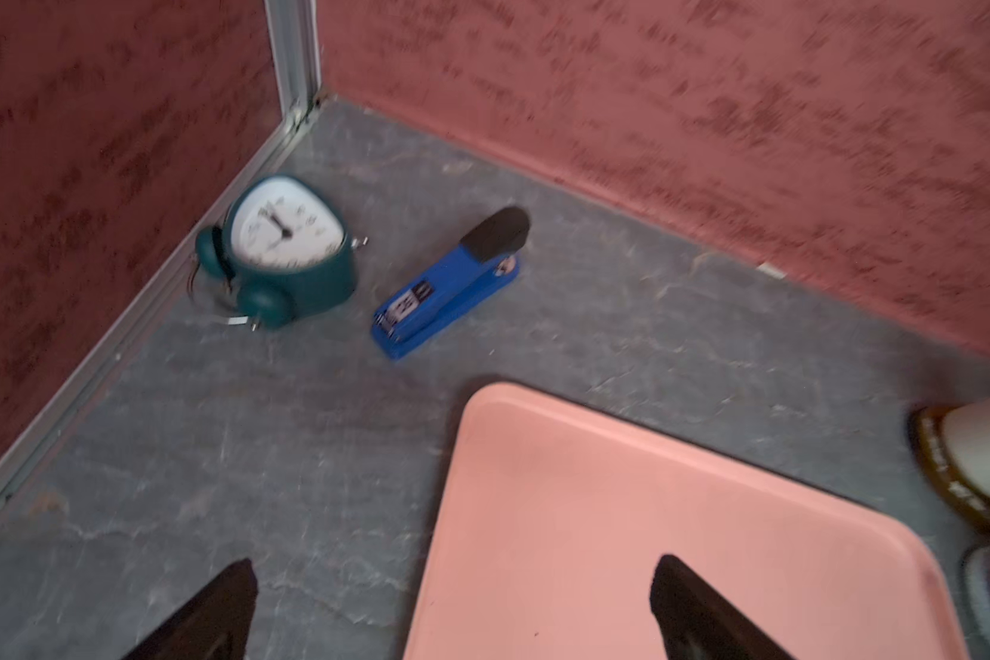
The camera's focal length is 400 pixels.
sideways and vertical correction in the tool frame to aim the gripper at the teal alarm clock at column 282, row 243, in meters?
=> It's 0.113 m left and 0.025 m up in the gripper's frame.
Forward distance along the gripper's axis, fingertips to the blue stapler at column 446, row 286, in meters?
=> Still 0.223 m.
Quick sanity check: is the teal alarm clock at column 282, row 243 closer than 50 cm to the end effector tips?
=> yes
